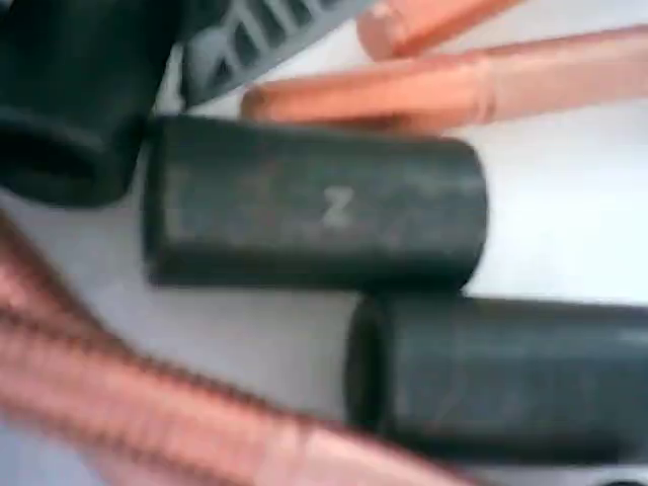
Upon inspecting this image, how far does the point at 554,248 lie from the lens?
0.129 meters

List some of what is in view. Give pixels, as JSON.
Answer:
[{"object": "black sleeve", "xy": [309, 215]}]

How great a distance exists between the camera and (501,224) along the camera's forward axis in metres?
0.127
